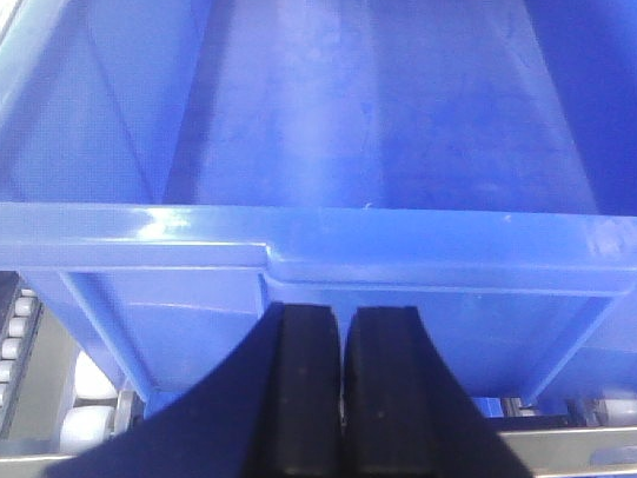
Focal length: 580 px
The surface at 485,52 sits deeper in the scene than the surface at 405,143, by 6.8 centimetres.
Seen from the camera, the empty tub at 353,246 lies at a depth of 18.6 centimetres.
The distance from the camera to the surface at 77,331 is 26.7 centimetres.
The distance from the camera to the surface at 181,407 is 8.1 centimetres.
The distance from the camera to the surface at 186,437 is 7.3 centimetres.
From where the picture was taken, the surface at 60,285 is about 22.5 centimetres away.
